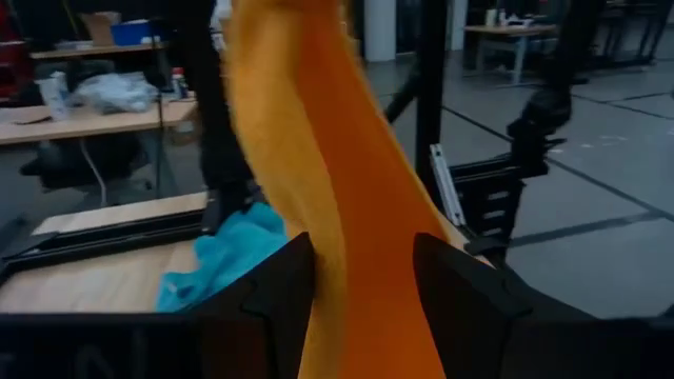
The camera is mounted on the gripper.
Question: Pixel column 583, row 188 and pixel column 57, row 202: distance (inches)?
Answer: around 137.6 in

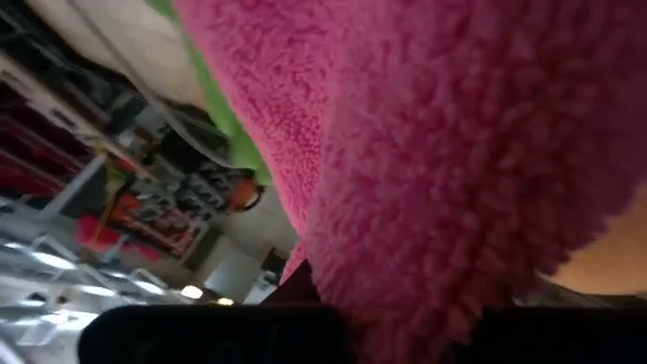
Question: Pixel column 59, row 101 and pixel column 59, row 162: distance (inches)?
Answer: around 68.5 in

